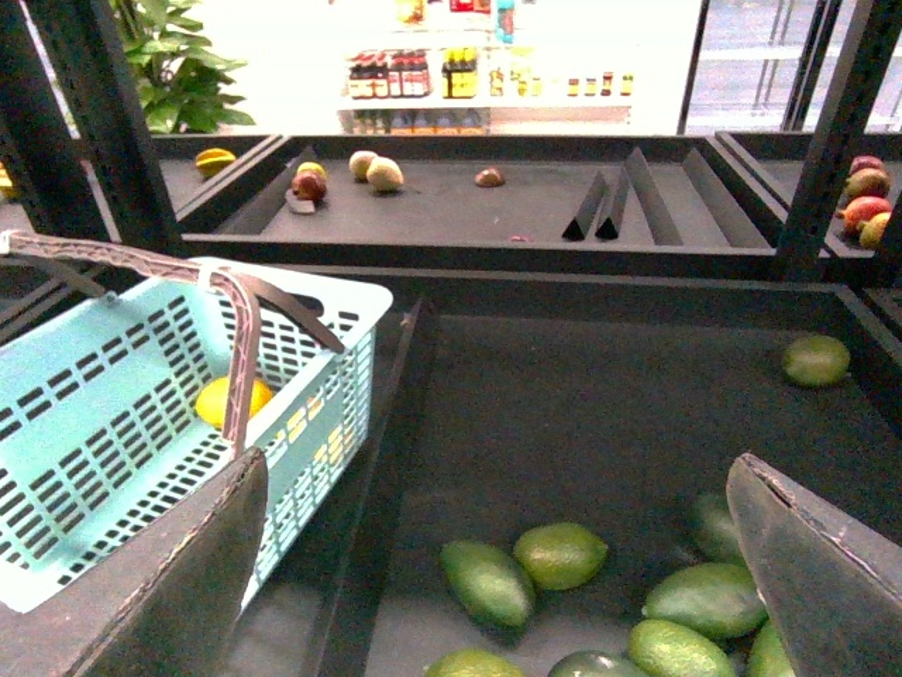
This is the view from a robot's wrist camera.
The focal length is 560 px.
Measure the width of the avocados from the image. -> around 0.069 m
